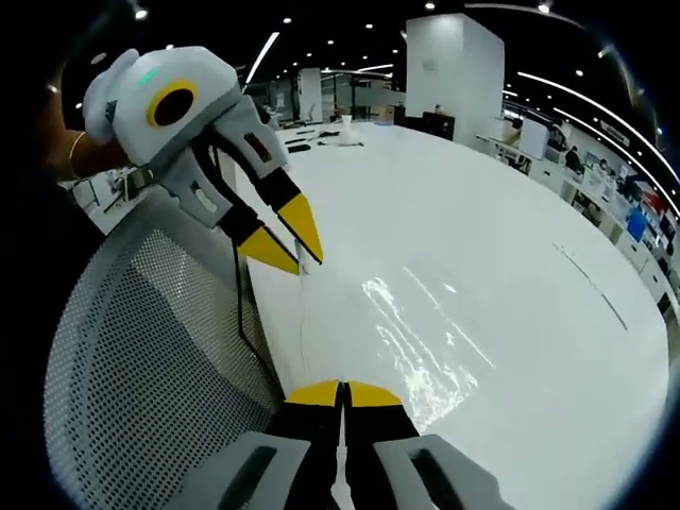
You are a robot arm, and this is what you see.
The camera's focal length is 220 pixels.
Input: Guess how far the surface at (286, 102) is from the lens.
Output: 4840 millimetres
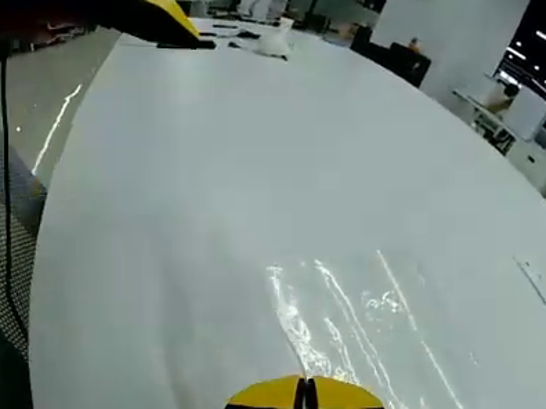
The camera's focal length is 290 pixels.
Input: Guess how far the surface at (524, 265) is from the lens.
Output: 328 millimetres
